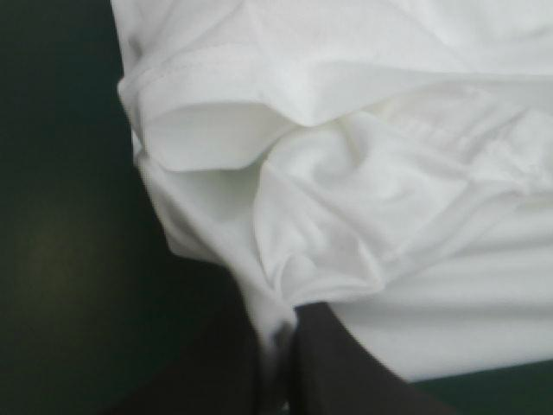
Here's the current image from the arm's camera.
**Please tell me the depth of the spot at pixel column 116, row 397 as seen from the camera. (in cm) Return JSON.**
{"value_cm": 19.2}

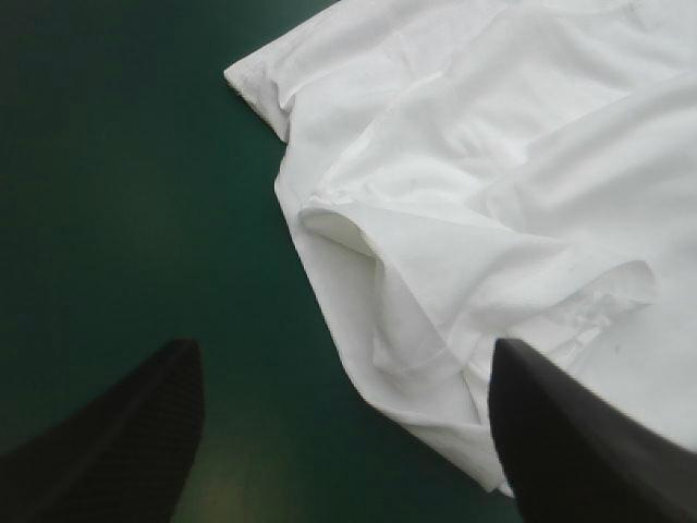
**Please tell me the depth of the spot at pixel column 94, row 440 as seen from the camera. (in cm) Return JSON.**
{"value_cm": 7.7}

